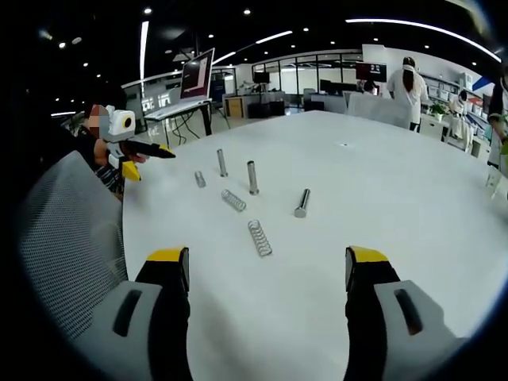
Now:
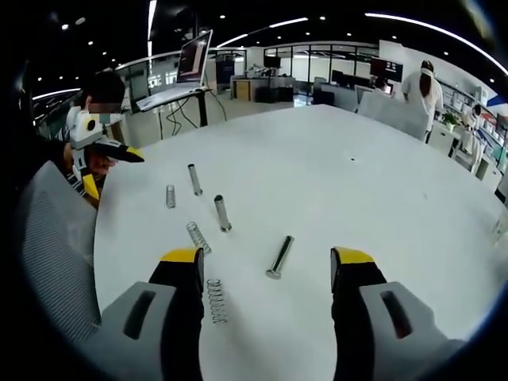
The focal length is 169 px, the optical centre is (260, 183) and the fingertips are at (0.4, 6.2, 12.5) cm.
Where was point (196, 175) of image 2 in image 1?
[223, 159]
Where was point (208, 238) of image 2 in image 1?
[242, 198]
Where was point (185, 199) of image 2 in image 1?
[213, 180]
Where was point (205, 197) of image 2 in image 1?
[230, 177]
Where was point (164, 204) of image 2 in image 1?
[195, 185]
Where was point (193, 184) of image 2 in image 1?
[220, 167]
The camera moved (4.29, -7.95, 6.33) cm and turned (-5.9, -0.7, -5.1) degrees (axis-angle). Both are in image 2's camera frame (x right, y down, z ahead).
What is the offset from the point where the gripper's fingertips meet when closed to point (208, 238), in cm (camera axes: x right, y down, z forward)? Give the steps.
Same point in image 1: (242, 198)
Lens distortion: small
Corrected for the turn = (242, 198) rotated by (5.9, 0.7, 5.1) degrees = (244, 179)
Shift in y = 179 - 238 = -59 px
Pixels from centre = 179 - 183 = -4 px
Depth = (focal length * move down - pixels from centre * move ahead) / shift = (169 * (-7.95) - (-4) * 6.33) / (-59) = (-1343.55 - (-25.32)) / (-59) = -1318.23 / (-59) = 22.3 cm
Right of the camera ~ -7.3 cm
Down from the camera ~ 7.8 cm
From the fingertips = (right, down, depth) - fingertips = (-7.3, 7.8, 22.3) - (0.4, 6.2, 12.5) = (-7.7, 1.6, 9.8) cm
Would closing now pinch that exact spot? no
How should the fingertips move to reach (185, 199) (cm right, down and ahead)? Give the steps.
Same point in image 1: (213, 180)
Lens distortion: small
Corrected for the turn = (213, 180) rotated by (5.9, 0.7, 5.1) degrees = (216, 158)
Shift in y = 158 - 199 = -41 px
Pixels from centre = 158 - 183 = -25 px
Depth = (focal length * move down - pixels from centre * move ahead) / shift = (169 * (-7.95) - (-25) * 6.33) / (-41) = (-1343.55 - (-158.25)) / (-41) = -1185.3 / (-41) = 28.9 cm
Right of the camera ~ -13.8 cm
Down from the camera ~ 3.0 cm
From the fingertips = (right, down, depth) - fingertips = (-13.8, 3.0, 28.9) - (0.4, 6.2, 12.5) = (-14.2, -3.2, 16.4) cm
Would closing now pinch that exact spot? no
